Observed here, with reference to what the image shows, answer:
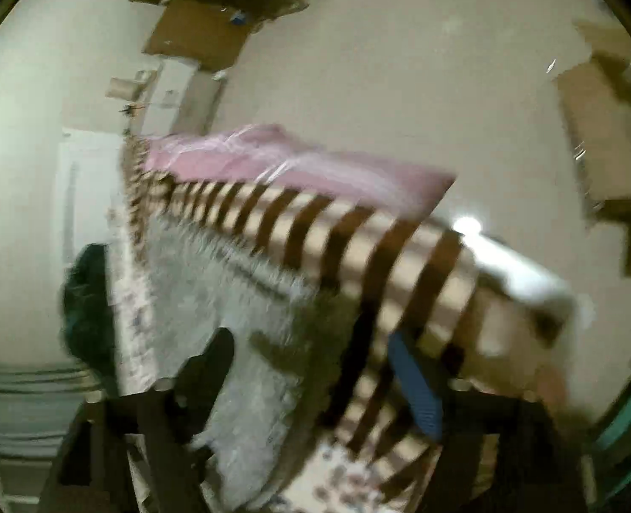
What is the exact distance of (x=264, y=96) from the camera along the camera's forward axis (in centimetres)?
116.2

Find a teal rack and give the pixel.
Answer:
(627, 420)

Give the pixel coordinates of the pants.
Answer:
(229,314)

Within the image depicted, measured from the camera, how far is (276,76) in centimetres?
111.3

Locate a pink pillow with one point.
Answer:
[292,161]

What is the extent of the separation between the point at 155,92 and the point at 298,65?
92.9 centimetres

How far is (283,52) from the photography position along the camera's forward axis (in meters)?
1.08

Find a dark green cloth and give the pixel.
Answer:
(85, 306)

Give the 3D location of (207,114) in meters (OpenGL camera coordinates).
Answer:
(-0.763, 1.011, -1.545)

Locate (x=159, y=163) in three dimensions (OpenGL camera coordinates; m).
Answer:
(-0.399, 0.240, -0.557)

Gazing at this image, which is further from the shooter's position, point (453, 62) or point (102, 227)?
point (102, 227)

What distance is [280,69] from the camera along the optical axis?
109.6 centimetres

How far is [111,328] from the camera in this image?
1174 mm

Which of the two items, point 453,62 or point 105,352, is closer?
point 453,62

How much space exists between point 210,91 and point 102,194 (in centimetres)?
111.9

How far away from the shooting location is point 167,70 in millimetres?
1135

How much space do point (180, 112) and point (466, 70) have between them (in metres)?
1.66

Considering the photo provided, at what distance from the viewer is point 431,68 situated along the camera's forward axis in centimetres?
62.5

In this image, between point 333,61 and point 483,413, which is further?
point 333,61

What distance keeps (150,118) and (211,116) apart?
45.1 centimetres

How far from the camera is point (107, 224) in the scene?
157.0 centimetres
